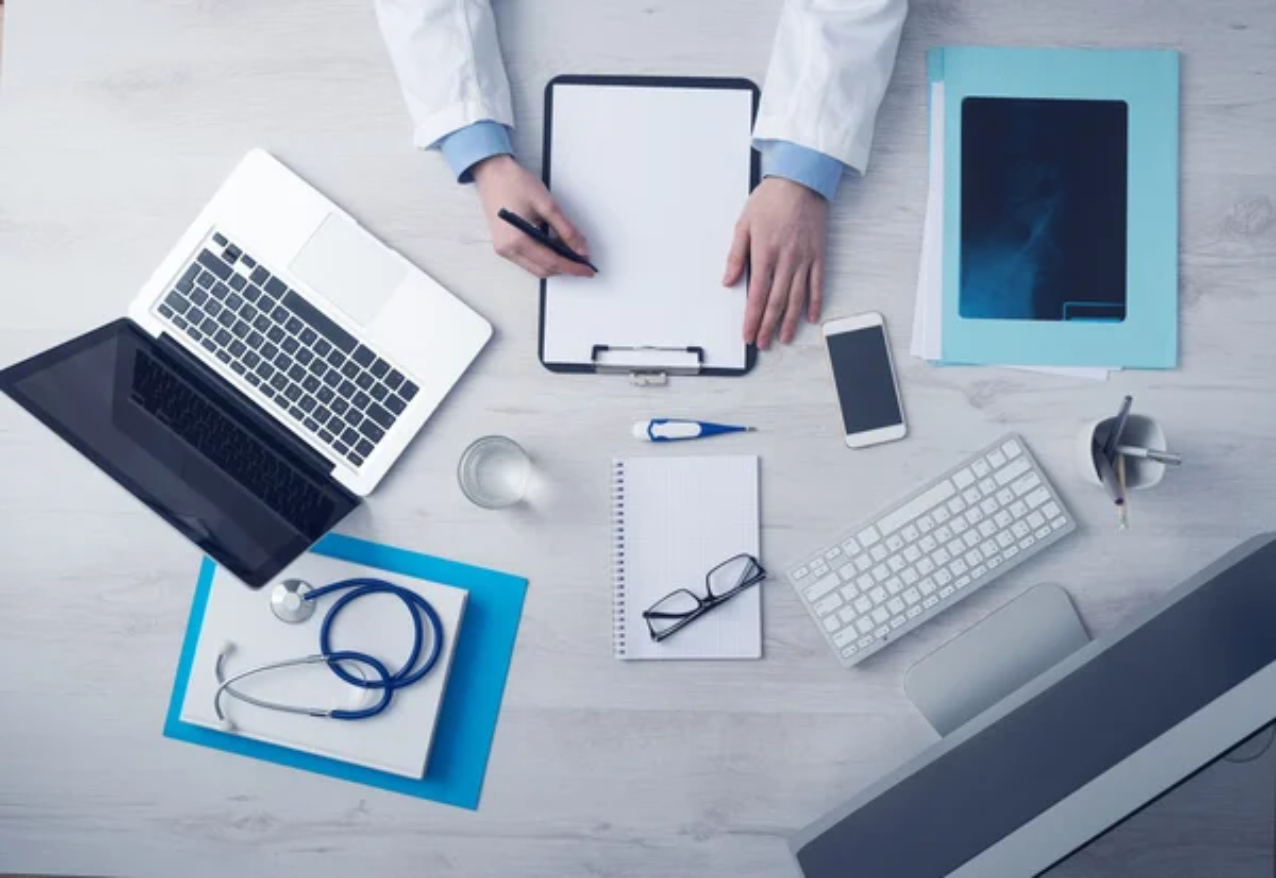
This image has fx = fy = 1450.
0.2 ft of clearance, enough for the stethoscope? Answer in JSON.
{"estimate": false}
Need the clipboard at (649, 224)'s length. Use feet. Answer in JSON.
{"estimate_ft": 1}
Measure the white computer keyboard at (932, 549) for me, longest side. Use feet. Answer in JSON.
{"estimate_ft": 1}
